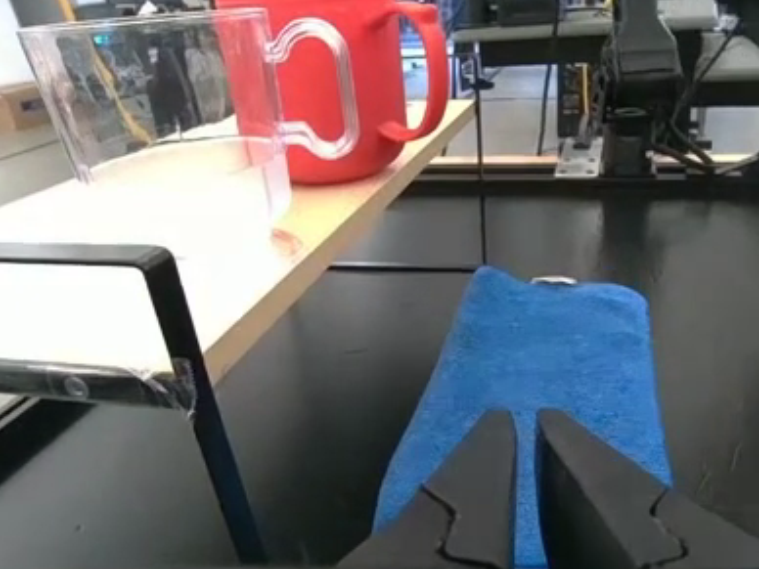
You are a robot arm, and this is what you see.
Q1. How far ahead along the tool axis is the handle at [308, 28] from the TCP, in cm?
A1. The handle at [308, 28] is 13 centimetres ahead.

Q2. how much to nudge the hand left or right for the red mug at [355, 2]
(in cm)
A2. Should be 6 centimetres to the left.

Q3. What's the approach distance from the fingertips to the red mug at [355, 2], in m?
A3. Still 0.22 metres.

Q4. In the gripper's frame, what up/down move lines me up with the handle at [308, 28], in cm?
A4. It's 8 centimetres up in the gripper's frame.

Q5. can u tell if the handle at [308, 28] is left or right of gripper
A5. I'd say left.

